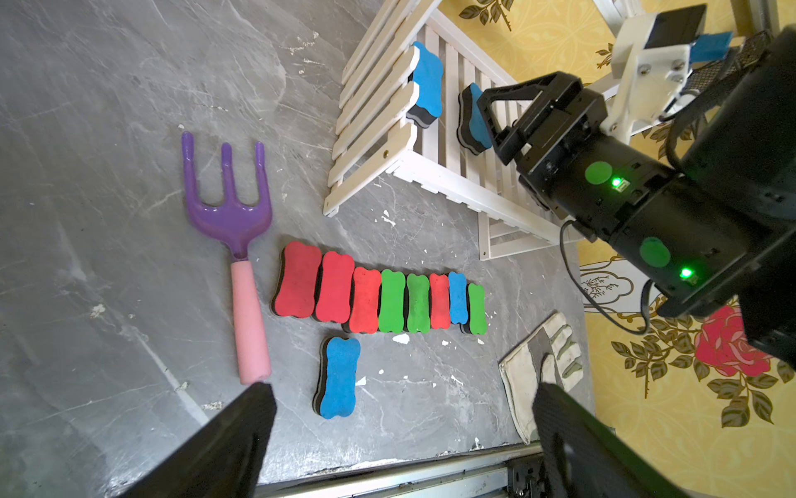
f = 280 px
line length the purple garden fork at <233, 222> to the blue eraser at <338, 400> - 196 mm
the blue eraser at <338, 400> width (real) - 32 mm
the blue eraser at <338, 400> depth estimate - 282 mm
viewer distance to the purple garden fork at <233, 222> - 269 mm
